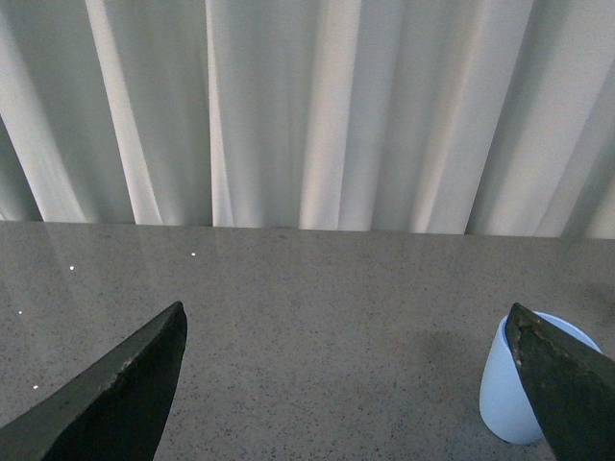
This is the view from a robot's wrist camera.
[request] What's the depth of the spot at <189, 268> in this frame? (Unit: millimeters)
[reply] Roughly 551 mm.
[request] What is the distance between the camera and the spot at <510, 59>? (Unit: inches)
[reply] 19.4 in, roughly.
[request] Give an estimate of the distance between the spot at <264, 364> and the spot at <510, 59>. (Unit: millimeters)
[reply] About 488 mm.
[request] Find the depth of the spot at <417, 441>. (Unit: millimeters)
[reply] Approximately 343 mm.
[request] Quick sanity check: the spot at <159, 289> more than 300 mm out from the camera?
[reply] yes
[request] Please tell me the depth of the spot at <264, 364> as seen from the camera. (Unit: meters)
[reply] Around 0.410 m.
